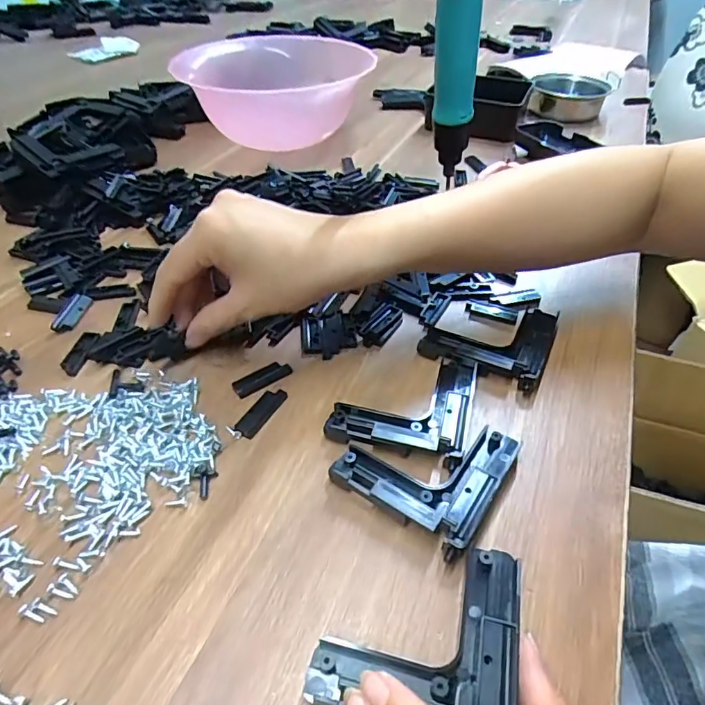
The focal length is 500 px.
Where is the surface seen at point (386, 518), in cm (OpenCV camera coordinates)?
(1.6, 8.0, 23.9)

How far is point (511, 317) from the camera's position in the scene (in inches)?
13.81

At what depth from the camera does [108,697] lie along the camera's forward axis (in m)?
0.19

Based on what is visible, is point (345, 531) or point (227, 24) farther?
point (227, 24)

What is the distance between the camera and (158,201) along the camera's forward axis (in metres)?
0.44

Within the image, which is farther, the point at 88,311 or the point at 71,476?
the point at 88,311

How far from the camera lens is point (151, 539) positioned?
0.759 feet

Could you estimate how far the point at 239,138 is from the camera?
0.54m

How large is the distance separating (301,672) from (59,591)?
10.8 centimetres

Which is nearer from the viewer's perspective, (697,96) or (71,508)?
(71,508)

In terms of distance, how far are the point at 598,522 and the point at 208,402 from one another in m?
0.21

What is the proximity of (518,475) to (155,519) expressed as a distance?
18.1 cm

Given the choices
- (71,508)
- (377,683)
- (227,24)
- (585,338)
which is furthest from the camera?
(227,24)

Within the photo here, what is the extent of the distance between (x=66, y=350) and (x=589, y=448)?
1.046ft

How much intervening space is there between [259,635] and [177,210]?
35.3 centimetres

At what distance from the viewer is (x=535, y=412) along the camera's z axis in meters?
0.29

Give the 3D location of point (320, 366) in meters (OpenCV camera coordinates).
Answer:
(-0.020, 0.009, 0.314)

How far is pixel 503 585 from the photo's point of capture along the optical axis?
21.0 centimetres

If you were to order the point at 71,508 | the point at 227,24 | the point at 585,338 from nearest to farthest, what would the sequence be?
the point at 71,508, the point at 585,338, the point at 227,24

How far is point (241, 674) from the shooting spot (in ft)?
0.63

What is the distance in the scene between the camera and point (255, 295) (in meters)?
0.27

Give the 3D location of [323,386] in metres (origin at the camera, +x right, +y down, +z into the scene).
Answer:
(-0.017, 0.021, 0.299)

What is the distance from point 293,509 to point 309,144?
42.5 cm
